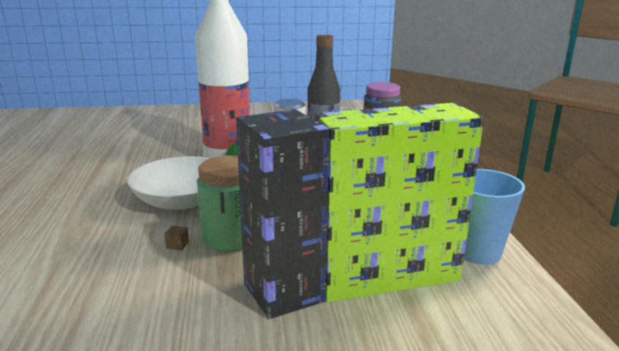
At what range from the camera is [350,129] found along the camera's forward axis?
0.54 metres

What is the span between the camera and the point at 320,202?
557 mm

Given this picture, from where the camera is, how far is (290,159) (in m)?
0.52

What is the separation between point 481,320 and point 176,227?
1.325 ft

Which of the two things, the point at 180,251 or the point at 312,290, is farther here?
the point at 180,251

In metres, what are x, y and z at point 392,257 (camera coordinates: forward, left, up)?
(0.611, -0.095, -0.093)

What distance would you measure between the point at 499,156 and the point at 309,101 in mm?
2022

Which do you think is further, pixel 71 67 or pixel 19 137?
pixel 71 67

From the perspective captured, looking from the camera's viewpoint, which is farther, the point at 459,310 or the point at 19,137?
the point at 19,137

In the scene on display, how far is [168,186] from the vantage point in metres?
0.89

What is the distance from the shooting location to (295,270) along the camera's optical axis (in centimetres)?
57.6

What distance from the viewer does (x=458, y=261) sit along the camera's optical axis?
0.64 m

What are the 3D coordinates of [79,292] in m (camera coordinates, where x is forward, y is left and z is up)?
(0.627, 0.270, -0.137)

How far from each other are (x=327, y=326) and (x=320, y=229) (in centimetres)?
10.4

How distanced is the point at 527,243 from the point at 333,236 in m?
1.57

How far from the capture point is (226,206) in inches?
26.70

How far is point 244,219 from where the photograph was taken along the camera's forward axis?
595mm

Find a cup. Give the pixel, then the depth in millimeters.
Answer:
[491,215], 649 millimeters
